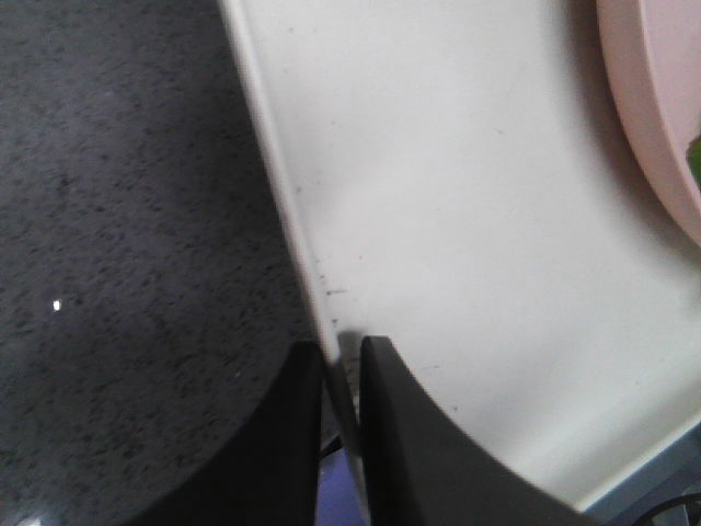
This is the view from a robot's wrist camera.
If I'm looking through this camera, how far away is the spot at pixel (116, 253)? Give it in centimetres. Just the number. 22.7
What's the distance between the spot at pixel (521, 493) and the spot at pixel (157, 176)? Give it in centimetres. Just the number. 20.8
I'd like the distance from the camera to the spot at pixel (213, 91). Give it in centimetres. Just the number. 25.0
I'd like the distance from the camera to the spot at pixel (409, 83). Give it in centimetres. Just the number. 14.2
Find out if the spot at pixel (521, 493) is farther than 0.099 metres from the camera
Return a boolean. false
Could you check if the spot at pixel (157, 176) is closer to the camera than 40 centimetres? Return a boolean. true
